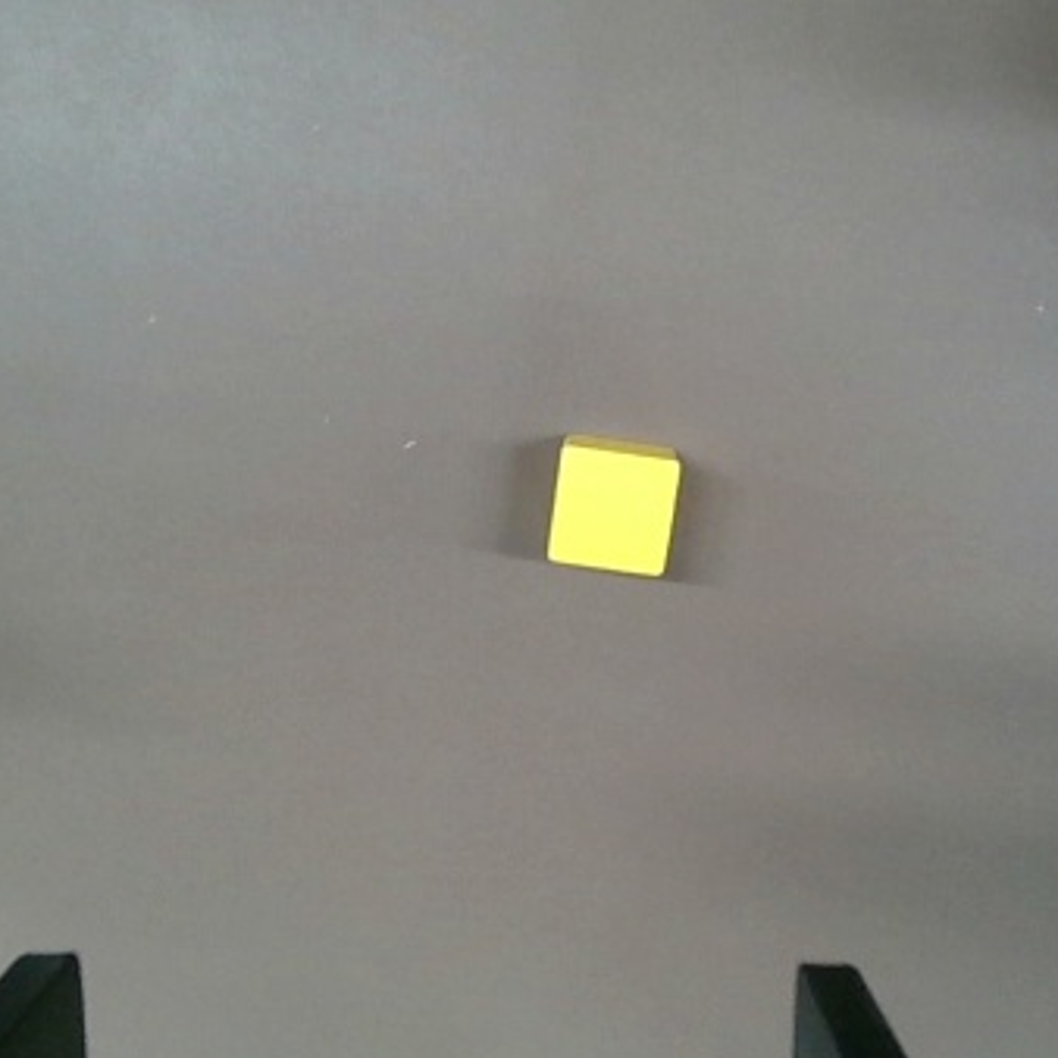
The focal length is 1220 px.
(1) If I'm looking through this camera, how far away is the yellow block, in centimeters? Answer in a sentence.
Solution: Measured from the camera, the yellow block is 51 centimetres away.
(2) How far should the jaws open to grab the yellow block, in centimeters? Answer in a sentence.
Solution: The physical width of the yellow block comes out to 5 centimetres.
